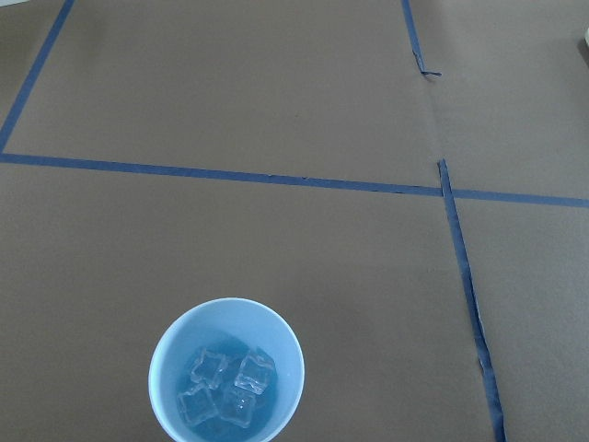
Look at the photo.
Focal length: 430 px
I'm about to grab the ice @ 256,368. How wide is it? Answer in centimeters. 2.0
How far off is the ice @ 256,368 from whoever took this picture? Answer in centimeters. 26.6
